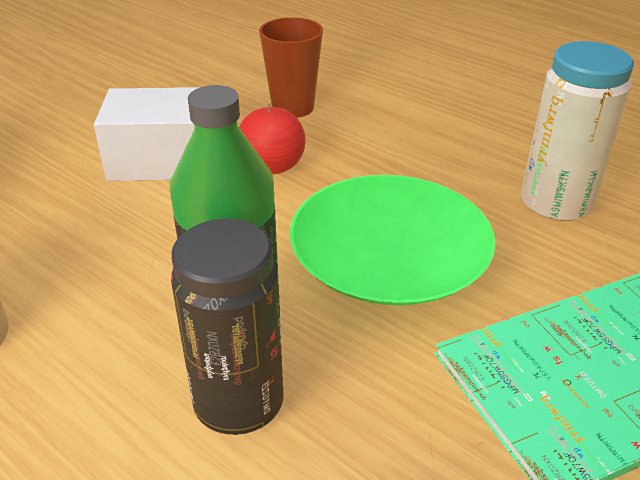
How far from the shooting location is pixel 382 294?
0.577m

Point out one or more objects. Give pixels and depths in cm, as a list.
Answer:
- jar (576,129): 59.5 cm

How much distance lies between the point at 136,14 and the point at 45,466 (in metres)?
0.760

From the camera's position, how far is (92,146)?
0.760 m

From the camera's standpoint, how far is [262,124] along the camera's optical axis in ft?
2.227

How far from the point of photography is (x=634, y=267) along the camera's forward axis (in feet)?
1.999

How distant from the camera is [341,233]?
0.635 metres

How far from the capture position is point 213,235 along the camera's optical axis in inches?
16.44

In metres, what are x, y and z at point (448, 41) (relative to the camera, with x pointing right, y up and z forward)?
(0.175, 0.270, 0.972)

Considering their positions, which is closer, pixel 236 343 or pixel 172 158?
pixel 236 343

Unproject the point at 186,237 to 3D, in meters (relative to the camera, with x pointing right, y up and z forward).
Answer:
(-0.078, 0.001, 0.416)

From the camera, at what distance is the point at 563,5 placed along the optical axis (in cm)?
107.5

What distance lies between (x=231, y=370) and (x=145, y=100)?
0.369m

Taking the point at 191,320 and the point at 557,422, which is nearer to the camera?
the point at 191,320

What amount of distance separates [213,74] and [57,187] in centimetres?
27.7

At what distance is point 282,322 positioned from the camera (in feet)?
1.831

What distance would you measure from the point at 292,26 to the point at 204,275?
0.482 metres

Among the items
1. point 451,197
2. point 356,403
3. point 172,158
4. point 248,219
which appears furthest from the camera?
point 172,158
